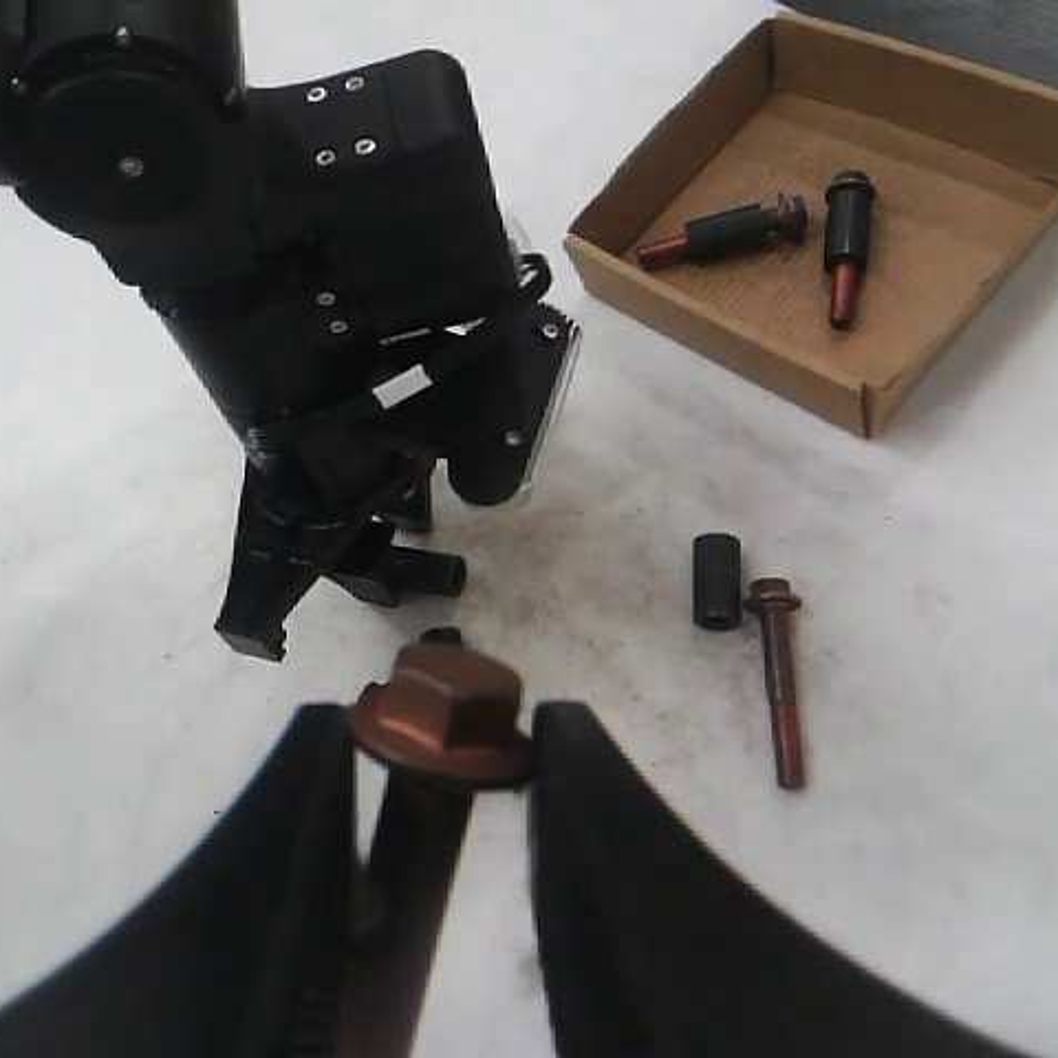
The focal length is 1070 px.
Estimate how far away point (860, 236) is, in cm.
45.9
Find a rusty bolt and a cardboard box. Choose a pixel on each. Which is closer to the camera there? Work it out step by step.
Rusty bolt: at (437, 717), depth: about 10.7 cm
Cardboard box: at (975, 100), depth: about 45.7 cm
Comparison: 10.7 < 45.7
Closer to the camera: rusty bolt
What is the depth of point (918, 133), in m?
0.490
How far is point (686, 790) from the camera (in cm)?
39.2
